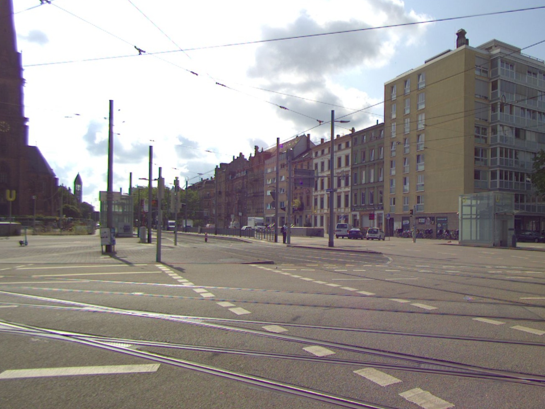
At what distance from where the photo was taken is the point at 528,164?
50338mm

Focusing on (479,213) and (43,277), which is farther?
(479,213)

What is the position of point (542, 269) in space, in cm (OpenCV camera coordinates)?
(986, 227, 1374)

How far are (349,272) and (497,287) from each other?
15.2ft

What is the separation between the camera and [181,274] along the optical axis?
484 inches

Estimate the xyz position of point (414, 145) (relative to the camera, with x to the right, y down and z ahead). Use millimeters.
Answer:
(20105, -7999, 55948)

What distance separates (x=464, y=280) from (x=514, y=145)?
4686cm

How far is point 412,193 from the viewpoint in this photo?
55847 millimetres

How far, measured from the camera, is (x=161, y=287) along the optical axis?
9.95m

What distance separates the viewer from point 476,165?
48.2 meters

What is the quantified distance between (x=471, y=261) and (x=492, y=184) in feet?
123

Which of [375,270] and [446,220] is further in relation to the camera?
[446,220]

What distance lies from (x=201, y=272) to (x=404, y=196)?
163ft

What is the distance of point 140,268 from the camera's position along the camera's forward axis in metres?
13.6

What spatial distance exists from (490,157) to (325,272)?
4533 centimetres

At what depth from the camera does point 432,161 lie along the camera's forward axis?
52.6 metres

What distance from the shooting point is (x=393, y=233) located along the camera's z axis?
61390 millimetres

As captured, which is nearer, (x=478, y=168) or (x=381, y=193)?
(x=478, y=168)

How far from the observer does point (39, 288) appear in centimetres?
958

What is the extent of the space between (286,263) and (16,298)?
9.29 meters

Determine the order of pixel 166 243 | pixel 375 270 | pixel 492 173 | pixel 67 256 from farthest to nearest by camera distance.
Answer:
pixel 492 173
pixel 166 243
pixel 67 256
pixel 375 270

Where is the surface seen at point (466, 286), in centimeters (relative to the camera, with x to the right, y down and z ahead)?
(501, 202, 992)

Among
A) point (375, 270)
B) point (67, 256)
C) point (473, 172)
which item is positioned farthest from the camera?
point (473, 172)
